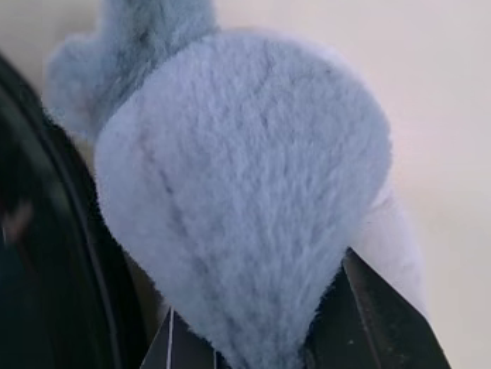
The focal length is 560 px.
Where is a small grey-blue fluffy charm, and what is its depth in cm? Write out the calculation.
Location: (246, 185)
Opposite edges: (145, 273), (381, 111)
Apparent size = sqrt((381 - 145)**2 + (273 - 111)**2) = 286 px
True size ~ 3.6 cm
Depth = focal length * true size / apparent size = 560 * 3.6 / 286 = 7.0 cm
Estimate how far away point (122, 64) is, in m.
0.08
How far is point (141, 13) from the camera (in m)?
0.08
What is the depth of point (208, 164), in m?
0.07
